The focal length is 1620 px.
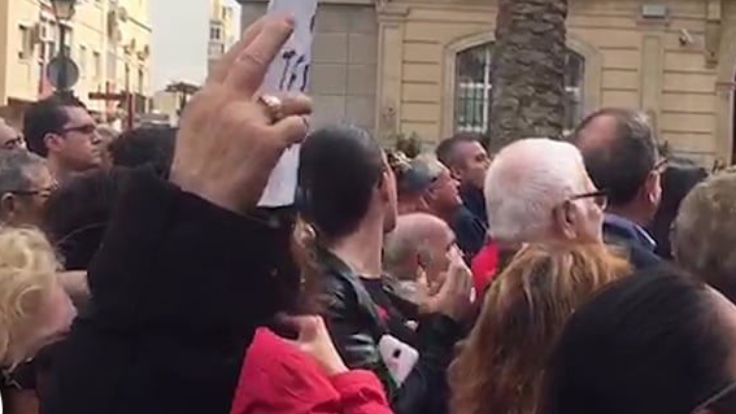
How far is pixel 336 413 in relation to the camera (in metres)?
3.09

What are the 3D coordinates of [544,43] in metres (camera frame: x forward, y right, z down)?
(15.69, 1.72, -1.59)

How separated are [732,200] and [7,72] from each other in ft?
142

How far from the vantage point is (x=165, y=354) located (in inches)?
86.9

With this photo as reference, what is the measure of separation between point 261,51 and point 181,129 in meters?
0.16

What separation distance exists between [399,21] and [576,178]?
20.6 m

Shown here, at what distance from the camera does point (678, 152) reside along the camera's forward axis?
2330 centimetres

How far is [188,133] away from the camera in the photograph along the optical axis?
2243 mm

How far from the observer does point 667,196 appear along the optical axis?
769 centimetres

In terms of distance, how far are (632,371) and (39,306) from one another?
0.99m

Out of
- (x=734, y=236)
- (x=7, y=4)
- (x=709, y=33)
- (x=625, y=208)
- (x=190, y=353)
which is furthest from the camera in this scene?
(x=7, y=4)

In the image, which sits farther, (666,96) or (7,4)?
(7,4)

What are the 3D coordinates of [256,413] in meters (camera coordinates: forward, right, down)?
(2.91, -0.20, 0.37)

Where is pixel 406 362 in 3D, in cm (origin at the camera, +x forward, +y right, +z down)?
(395, 9, 38)

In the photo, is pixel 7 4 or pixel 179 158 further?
pixel 7 4

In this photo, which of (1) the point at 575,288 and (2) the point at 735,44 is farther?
(2) the point at 735,44

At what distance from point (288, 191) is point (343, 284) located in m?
1.54

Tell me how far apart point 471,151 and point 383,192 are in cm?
518

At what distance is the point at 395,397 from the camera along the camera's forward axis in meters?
3.85

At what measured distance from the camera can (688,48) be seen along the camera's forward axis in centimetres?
2479

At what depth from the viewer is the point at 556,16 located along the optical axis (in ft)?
51.7

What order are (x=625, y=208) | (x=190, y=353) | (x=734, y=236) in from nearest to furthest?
(x=190, y=353) → (x=734, y=236) → (x=625, y=208)

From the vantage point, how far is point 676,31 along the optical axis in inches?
974
